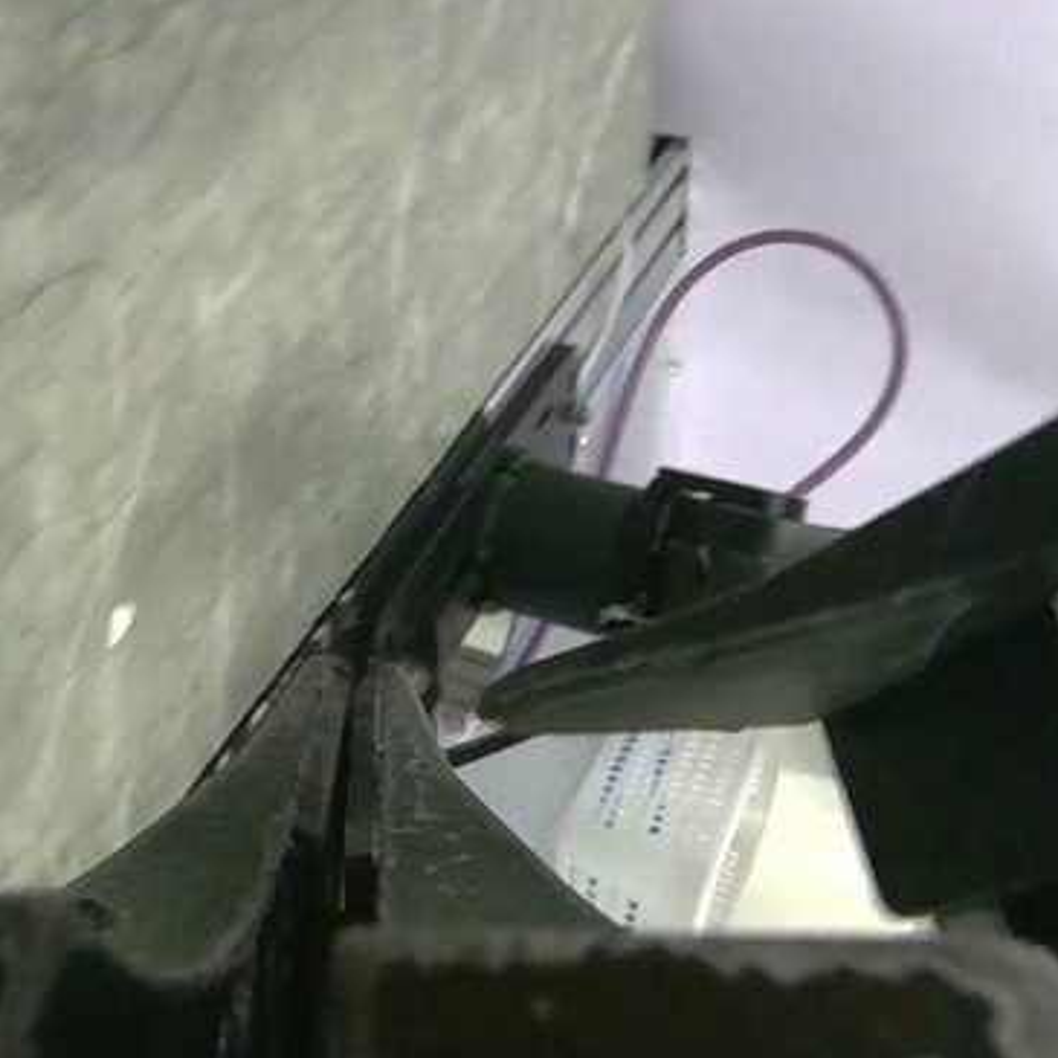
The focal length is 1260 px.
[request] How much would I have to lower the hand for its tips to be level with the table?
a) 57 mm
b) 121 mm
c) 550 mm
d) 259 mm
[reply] b)
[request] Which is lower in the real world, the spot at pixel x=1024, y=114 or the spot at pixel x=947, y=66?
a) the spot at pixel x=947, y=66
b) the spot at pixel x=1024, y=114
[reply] a)
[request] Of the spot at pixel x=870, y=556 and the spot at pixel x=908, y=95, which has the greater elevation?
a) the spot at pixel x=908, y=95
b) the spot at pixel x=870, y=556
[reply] b)
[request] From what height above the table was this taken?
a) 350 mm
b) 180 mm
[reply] b)
